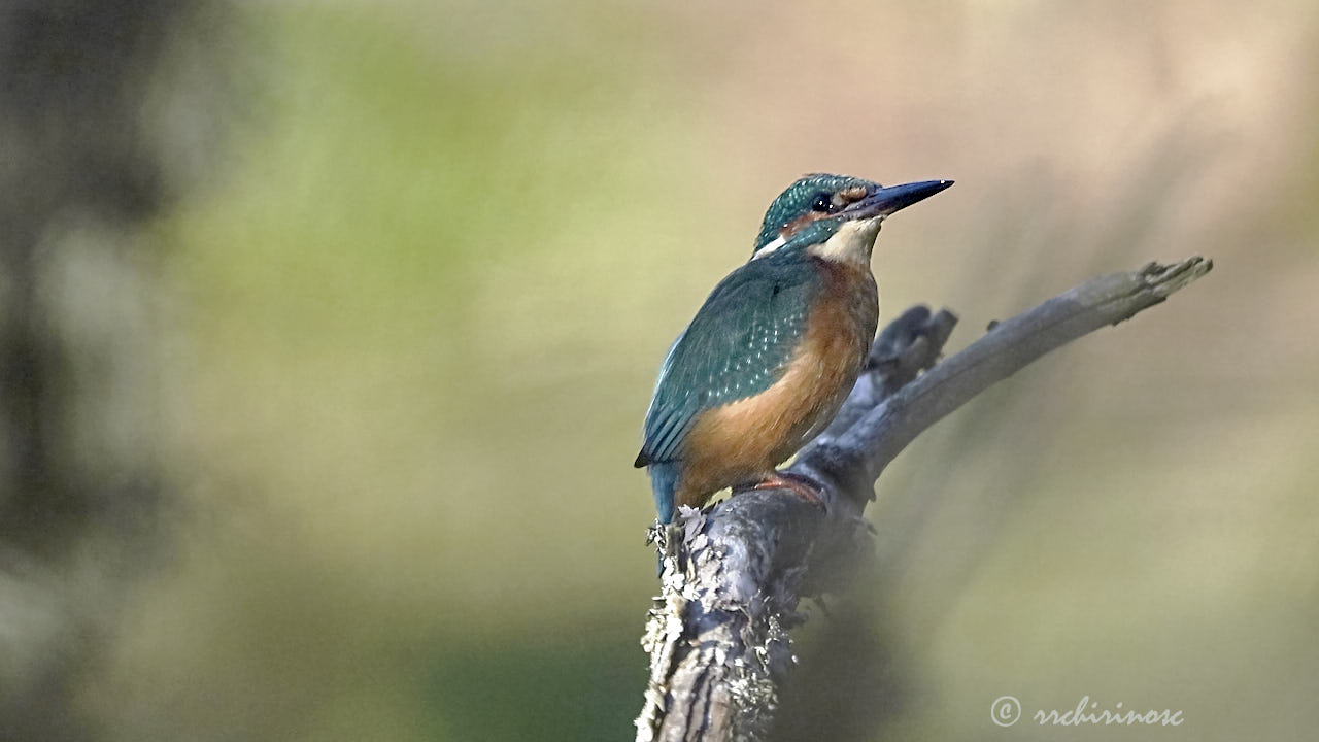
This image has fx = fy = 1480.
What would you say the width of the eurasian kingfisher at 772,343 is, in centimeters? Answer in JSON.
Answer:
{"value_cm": 6}
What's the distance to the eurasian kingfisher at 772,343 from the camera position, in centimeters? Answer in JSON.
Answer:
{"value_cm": 49}
